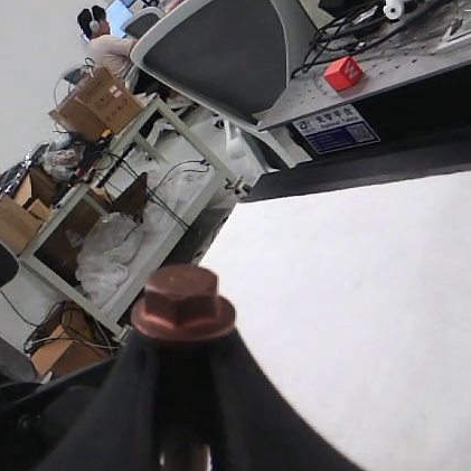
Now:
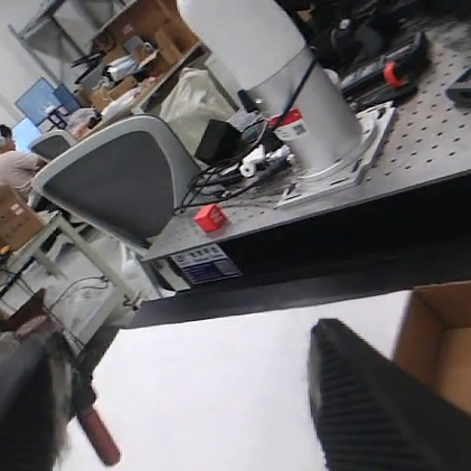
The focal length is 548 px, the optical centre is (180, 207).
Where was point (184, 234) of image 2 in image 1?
[307, 97]
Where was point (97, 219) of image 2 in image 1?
[200, 94]
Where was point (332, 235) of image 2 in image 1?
out of view
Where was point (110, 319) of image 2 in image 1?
[212, 202]
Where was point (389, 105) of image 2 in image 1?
out of view
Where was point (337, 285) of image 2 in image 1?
out of view
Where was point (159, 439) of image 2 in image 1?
[291, 315]
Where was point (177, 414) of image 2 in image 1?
[310, 290]
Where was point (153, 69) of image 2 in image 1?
out of view
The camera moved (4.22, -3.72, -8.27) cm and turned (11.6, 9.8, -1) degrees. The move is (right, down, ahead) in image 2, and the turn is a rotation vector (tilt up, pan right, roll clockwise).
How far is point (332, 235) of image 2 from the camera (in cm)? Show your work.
Match in image 1: out of view, so can't triangulate
Depth ~ 69.4 cm
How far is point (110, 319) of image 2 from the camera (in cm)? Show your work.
Match in image 1: (212, 202)
Lens distortion: small
Corrected for the turn = (212, 202) rotated by (-11.6, -9.8, 1) degrees = (116, 315)
Disparity in x = 116 - 110 = 6 px, too small to triangulate
Depth ~ 278.9 cm
